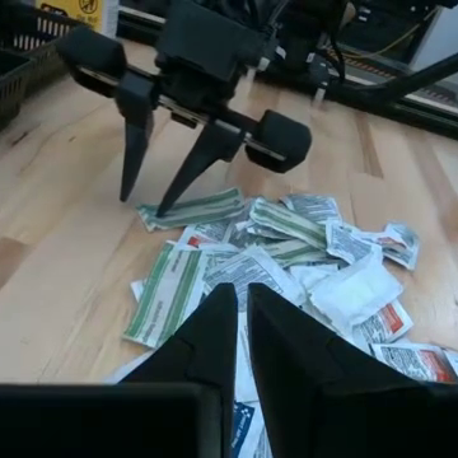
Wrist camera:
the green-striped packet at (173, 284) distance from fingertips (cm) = 14.5
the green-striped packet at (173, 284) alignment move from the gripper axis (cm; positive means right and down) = [-3.0, 6.0]
